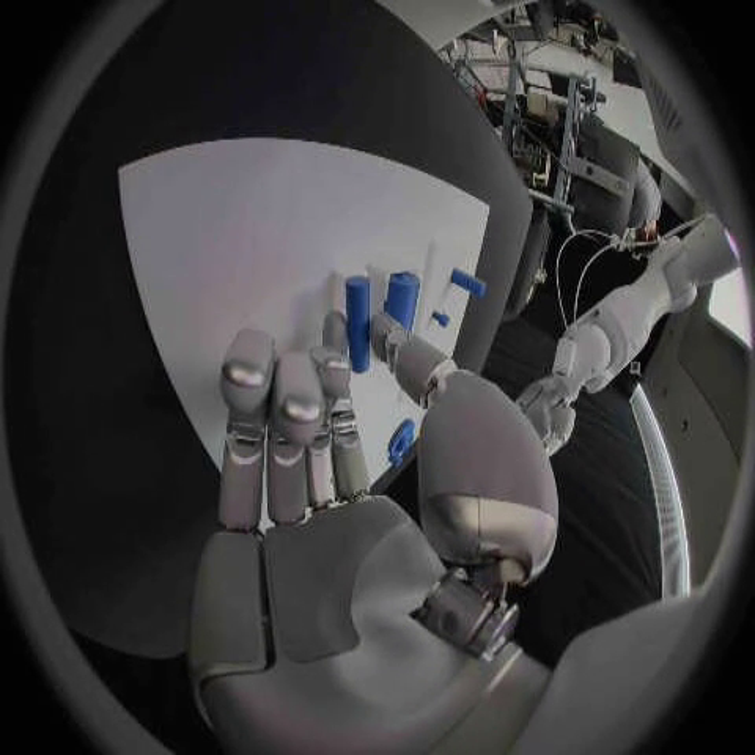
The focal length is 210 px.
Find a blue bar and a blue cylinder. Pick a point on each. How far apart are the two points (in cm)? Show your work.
Blue bar: pixel (475, 287), depth ~ 22.2 cm
Blue cylinder: pixel (401, 287), depth ~ 14.7 cm
Gap in the image plane ~ 10.5 cm
Depth gap = 22.2 - 14.7 = 7.5 cm
Distance = sqrt(gap in the image plane**2 + depth gap**2) = sqrt(10.5**2 + 7.5**2) = 12.9 cm
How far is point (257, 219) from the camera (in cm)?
8.7
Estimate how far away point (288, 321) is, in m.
0.127
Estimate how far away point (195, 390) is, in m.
0.097
